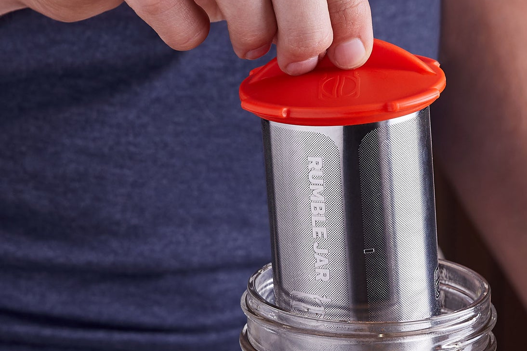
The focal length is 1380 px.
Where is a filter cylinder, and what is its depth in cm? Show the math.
Position in the image: (351, 187)
Edges: (341, 70), (362, 320)
Size in pixels = √((362 − 341)² + (320 − 70)²) = 251 px
Real size ≈ 8.4 cm
Distance = focal length × real size ÷ size in pixels = 1380 × 8.4 ÷ 251 = 46.2 cm
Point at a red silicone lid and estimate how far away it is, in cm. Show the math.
Position in the image: (345, 90)
Edges: (242, 99), (444, 79)
Size in pixels = √((444 − 242)² + (99 − 79)²) = 203 px
Real size ≈ 6.7 cm
Distance = focal length × real size ÷ size in pixels = 1380 × 6.7 ÷ 203 = 45.5 cm
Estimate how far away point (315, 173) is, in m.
0.453
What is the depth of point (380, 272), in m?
0.460
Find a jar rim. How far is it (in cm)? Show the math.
Position in the image: (373, 328)
Edges: (245, 312), (488, 303)
Size in pixels = √((488 − 245)² + (312 − 303)²) = 243 px
Real size ≈ 8.5 cm
Distance = focal length × real size ÷ size in pixels = 1380 × 8.5 ÷ 243 = 48.3 cm
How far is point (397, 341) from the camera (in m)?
0.468
